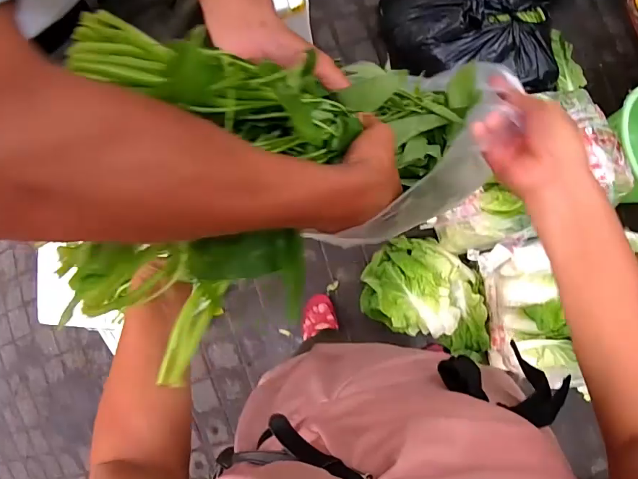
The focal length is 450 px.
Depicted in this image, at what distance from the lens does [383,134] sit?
0.349 m

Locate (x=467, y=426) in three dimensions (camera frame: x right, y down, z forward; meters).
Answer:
(0.092, 0.116, 0.249)

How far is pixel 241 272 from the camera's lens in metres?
0.307

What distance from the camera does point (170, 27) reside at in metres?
0.541

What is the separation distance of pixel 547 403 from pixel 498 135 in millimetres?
222

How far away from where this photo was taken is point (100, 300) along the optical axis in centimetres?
24.7

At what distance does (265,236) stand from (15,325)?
1386 mm

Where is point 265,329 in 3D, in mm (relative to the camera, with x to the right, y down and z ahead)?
(-149, 243, 1197)

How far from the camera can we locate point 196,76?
211 mm

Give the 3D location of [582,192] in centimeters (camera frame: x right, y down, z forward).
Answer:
(18.4, -4.0, 27.6)

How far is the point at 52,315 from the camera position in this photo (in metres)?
1.207

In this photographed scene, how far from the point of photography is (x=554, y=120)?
0.303 meters

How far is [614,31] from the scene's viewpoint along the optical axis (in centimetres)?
117.8

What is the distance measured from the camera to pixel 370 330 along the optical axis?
121.8cm
